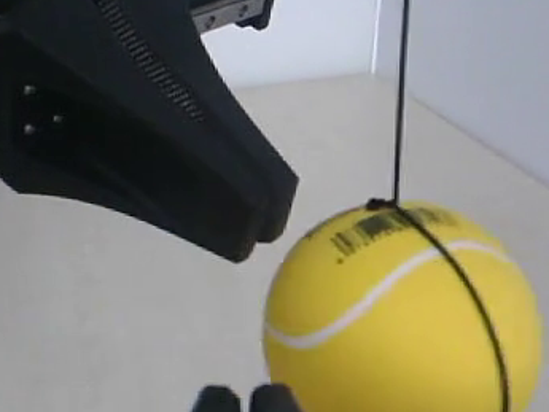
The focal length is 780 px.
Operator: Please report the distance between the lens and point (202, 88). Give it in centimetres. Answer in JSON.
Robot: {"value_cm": 18.0}
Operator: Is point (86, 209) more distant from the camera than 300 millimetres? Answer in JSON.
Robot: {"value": true}
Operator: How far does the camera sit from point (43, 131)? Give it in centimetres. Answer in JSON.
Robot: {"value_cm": 19.4}
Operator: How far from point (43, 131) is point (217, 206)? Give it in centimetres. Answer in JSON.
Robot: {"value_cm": 5.0}
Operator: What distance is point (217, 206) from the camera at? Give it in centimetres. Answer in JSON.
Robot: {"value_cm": 17.9}
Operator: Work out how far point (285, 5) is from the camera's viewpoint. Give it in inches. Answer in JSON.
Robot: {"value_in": 35.4}
